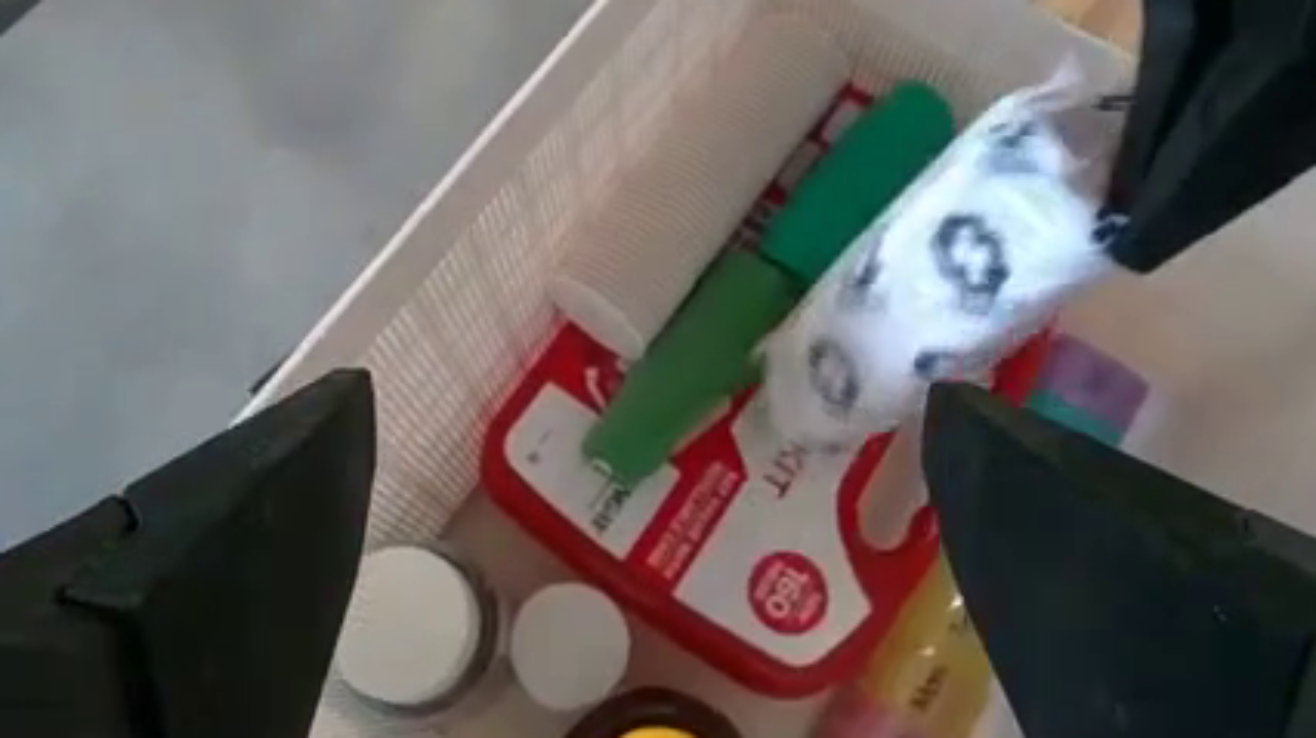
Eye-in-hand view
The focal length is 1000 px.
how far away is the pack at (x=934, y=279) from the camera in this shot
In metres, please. 0.283 metres
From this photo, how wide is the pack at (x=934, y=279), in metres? 0.055 metres
